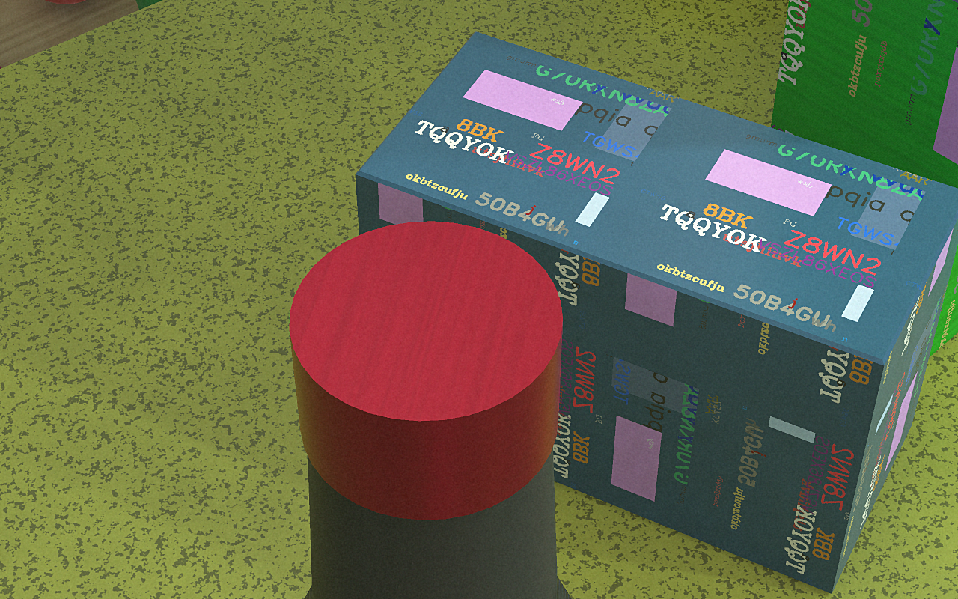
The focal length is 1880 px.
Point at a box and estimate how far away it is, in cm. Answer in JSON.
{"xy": [693, 293], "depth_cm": 41.2}
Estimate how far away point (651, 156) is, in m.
0.442
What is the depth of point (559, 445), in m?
0.471
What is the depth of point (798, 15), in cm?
46.9
